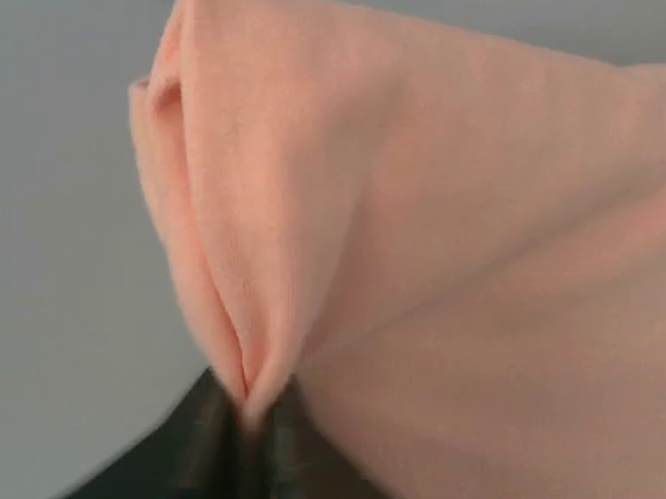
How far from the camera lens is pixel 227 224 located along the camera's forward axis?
0.123m

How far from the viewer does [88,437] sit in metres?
0.337

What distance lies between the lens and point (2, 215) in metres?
0.292

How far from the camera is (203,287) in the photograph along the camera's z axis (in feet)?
0.397

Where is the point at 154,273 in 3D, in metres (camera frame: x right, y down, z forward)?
(-0.095, 0.013, 0.355)

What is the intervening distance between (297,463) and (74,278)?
263mm

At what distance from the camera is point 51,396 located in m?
0.320

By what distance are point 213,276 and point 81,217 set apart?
0.225 m

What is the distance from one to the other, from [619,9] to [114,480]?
0.250m

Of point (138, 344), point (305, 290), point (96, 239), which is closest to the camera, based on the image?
point (305, 290)

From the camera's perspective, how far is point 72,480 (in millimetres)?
333

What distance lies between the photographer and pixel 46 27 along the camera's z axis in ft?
0.971

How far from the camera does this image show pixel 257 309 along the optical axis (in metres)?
0.121

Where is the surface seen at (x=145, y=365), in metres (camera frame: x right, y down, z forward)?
(-0.101, 0.062, 0.358)

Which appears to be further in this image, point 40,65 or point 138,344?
point 138,344

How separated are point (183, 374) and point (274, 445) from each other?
0.967 ft

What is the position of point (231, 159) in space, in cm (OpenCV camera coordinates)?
(-1.9, -1.6, 12.5)

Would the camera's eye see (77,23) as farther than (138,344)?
No

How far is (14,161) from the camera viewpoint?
0.294 meters

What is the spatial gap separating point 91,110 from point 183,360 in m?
0.145

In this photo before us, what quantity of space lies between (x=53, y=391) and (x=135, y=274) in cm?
7.1

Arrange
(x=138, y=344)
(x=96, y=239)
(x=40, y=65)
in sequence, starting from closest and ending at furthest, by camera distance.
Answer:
1. (x=40, y=65)
2. (x=96, y=239)
3. (x=138, y=344)

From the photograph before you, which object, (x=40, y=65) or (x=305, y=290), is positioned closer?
(x=305, y=290)
